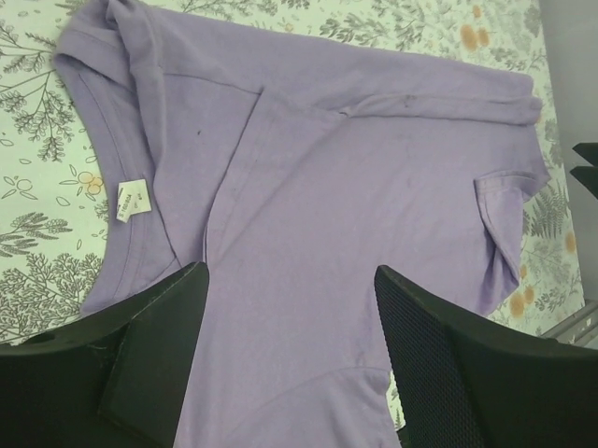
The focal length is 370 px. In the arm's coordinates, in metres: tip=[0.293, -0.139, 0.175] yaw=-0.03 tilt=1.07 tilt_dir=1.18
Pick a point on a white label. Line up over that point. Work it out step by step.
White label: pixel (134, 198)
Where the gripper would land: (176, 265)
Offset right in the picture ≈ -0.035 m
Offset up in the picture ≈ 0.050 m
Picture right, in the arm's axes = (cos(yaw), sin(yaw)) = (cos(-0.03), sin(-0.03)) = (1.000, -0.030)
Picture up, in the arm's axes = (-sin(yaw), cos(yaw)) = (0.030, 1.000)
Move = offset right * picture right + offset up * picture up = -0.035 * (1.000, -0.030) + 0.050 * (0.030, 1.000) = (-0.034, 0.051) m
New position = tip + move = (0.293, -0.139) + (-0.034, 0.051) = (0.259, -0.088) m
Distance to move = sqrt((-0.034)^2 + 0.051^2) = 0.061 m
Lined up before the move (within 0.02 m)? 0.061 >= 0.02, so no
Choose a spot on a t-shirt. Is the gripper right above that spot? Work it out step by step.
T-shirt: pixel (304, 162)
Where the gripper would land: (176, 265)
Offset right in the picture ≈ 0.118 m
Offset up in the picture ≈ 0.099 m
Picture right, in the arm's axes = (cos(yaw), sin(yaw)) = (cos(-0.03), sin(-0.03)) = (1.000, -0.030)
Picture up, in the arm's axes = (-sin(yaw), cos(yaw)) = (0.030, 1.000)
Move = offset right * picture right + offset up * picture up = 0.118 * (1.000, -0.030) + 0.099 * (0.030, 1.000) = (0.121, 0.095) m
New position = tip + move = (0.293, -0.139) + (0.121, 0.095) = (0.414, -0.044) m
Distance to move = sqrt(0.121^2 + 0.095^2) = 0.154 m
Lined up (within 0.02 m)? 0.154 >= 0.02, so no
